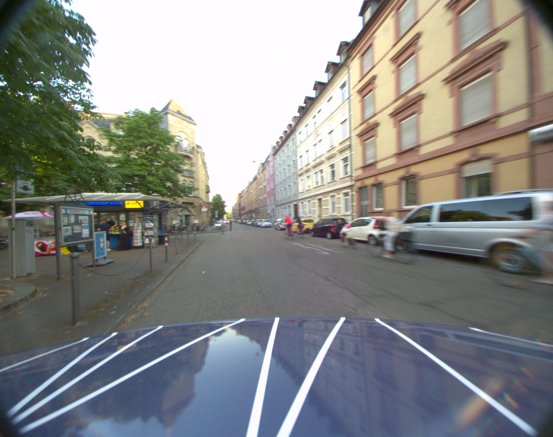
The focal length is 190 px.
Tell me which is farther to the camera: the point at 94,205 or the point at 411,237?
the point at 94,205

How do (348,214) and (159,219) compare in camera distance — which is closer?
(159,219)

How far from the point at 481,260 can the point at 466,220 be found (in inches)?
65.2

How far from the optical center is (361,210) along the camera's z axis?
16954 mm

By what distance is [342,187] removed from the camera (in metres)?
18.9

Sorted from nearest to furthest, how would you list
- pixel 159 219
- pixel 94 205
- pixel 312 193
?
pixel 94 205, pixel 159 219, pixel 312 193

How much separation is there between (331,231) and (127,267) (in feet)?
36.1

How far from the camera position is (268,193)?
50.3 metres

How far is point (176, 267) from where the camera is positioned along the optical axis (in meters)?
6.90

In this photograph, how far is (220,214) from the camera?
70.7 metres

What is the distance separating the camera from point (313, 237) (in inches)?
611

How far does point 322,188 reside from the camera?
23.0 m

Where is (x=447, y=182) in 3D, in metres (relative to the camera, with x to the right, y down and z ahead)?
(8.90, -2.02, 10.16)

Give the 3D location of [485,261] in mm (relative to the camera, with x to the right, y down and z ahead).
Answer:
(5554, 1092, 5199)

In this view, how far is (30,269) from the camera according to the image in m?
5.73

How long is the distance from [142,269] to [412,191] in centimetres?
1627

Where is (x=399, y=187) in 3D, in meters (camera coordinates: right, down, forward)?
(8.10, -2.20, 12.94)

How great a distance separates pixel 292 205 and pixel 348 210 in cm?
1544

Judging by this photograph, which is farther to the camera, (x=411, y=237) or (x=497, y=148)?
(x=497, y=148)

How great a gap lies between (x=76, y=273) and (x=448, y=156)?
54.7 feet

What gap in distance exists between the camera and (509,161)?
7907mm

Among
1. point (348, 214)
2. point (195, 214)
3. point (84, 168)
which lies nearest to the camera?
point (84, 168)

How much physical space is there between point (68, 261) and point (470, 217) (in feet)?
51.9
